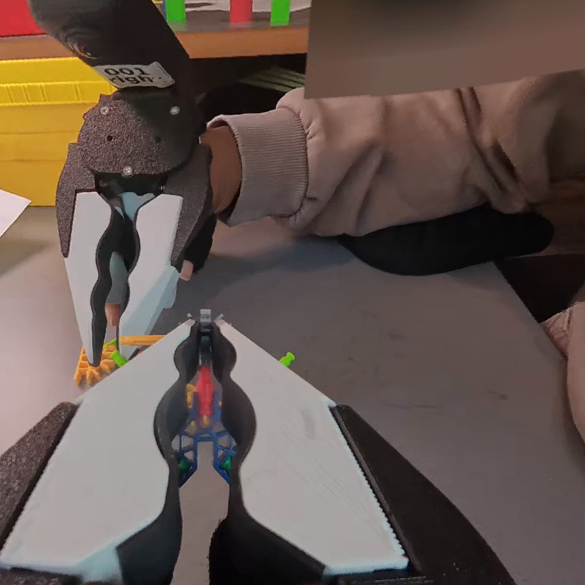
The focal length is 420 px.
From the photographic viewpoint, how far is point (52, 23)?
0.18 metres

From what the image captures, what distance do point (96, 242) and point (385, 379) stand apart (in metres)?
0.19

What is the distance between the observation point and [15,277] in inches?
13.08

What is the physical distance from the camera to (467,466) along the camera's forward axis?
22.2 cm

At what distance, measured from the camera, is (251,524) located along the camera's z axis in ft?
0.21

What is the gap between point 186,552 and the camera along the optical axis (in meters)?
0.17

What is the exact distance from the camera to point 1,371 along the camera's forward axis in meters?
0.24

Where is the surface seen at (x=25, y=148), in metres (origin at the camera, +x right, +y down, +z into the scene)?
(-0.265, -0.139, 0.401)

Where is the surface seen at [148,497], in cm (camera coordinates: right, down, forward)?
(-2.5, 3.6, 6.5)

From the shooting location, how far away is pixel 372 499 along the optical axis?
0.07 meters

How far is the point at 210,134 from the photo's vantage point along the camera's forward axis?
0.34m

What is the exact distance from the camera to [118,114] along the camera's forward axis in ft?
0.84

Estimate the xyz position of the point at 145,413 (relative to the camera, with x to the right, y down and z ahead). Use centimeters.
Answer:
(-3.3, 2.7, 8.6)

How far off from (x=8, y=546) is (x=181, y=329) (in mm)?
76
